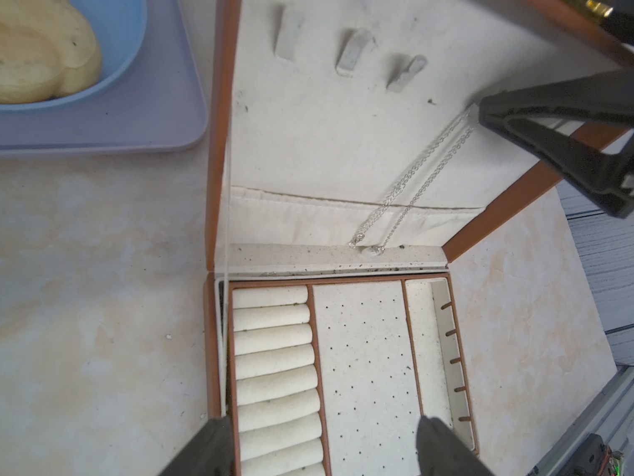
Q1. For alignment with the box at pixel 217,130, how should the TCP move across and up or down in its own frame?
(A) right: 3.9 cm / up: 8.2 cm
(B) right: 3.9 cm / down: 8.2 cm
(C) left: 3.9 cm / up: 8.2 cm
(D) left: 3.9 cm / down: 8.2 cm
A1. C

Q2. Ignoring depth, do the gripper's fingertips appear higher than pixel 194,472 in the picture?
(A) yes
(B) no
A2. A

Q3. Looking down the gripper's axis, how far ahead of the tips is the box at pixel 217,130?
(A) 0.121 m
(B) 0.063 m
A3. B

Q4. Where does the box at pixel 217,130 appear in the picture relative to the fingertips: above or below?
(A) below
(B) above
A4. B

